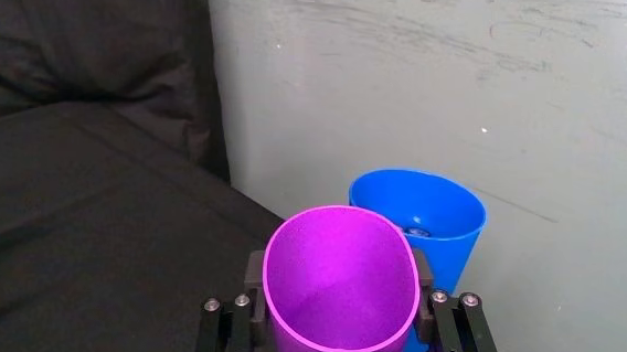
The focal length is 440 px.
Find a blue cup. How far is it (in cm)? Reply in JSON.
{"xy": [426, 215], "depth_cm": 29.5}
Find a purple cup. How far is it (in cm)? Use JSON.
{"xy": [338, 287], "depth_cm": 17.2}
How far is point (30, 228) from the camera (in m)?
0.460
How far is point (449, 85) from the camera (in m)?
0.576
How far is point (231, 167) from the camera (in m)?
1.107
